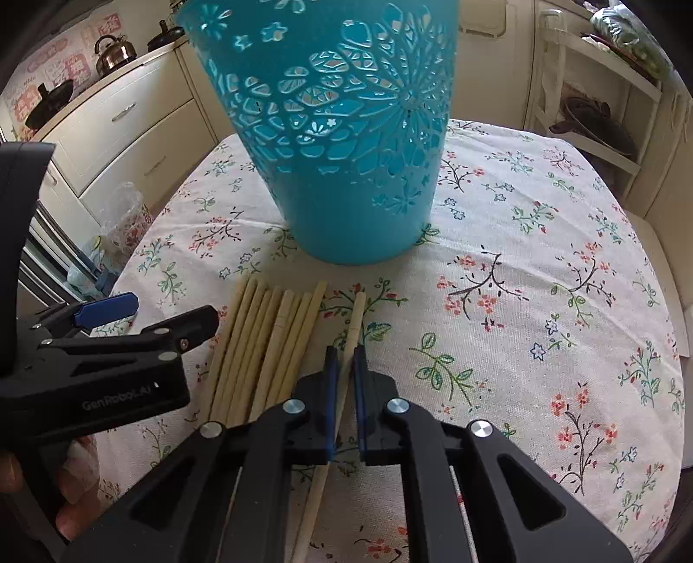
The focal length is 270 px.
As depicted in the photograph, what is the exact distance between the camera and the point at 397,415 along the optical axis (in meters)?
0.073

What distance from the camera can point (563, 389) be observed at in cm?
9.8

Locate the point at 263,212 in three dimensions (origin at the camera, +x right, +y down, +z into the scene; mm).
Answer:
(-68, -64, 205)

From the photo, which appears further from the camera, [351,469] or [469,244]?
[469,244]

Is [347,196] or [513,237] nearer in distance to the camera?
[347,196]

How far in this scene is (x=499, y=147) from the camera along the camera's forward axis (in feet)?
0.711

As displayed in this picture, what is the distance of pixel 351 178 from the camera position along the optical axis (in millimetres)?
104

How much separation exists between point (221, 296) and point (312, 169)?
109mm

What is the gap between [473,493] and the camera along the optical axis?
0.050 meters

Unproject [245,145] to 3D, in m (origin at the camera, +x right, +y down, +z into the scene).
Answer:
(-0.047, -0.068, 0.105)

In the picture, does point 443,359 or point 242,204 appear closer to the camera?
point 443,359

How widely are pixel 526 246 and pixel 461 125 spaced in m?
0.189

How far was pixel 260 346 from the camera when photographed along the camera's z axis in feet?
0.458

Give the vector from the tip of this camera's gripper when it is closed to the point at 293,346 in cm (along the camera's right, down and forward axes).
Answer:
(-2.9, -0.7, 0.8)

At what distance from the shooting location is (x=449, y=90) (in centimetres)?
8.6

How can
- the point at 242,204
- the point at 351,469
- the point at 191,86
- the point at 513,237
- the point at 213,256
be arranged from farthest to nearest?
the point at 191,86
the point at 242,204
the point at 213,256
the point at 513,237
the point at 351,469

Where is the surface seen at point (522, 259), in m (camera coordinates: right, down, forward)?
(0.114, -0.021, 0.145)

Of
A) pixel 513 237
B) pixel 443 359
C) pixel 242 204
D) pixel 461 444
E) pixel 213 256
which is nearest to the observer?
pixel 461 444

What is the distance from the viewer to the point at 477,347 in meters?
0.122

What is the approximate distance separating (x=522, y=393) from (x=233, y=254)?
0.205 metres

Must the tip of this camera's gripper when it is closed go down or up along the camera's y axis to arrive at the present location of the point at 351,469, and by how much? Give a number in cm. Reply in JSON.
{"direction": "down", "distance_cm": 4.4}

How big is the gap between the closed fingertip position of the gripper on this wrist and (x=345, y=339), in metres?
0.014

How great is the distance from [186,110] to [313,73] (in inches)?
57.31

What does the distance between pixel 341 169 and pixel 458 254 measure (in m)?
0.095

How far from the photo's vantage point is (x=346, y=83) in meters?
0.067

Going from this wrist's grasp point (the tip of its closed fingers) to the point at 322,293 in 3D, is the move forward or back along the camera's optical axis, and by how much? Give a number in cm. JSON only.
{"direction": "forward", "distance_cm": 2.4}

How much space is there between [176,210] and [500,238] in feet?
0.983
